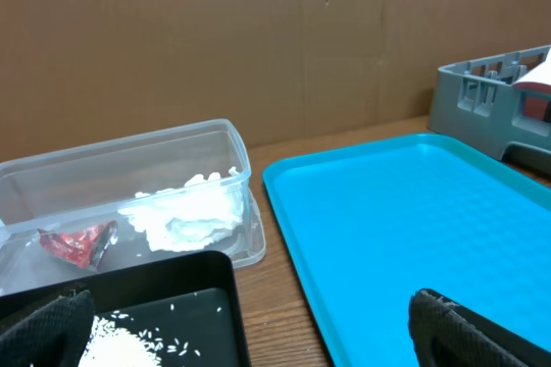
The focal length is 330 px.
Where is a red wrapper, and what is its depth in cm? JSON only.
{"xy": [79, 246], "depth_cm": 30.6}
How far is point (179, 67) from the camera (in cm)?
54.6
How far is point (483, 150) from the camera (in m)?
0.492
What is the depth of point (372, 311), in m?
0.279
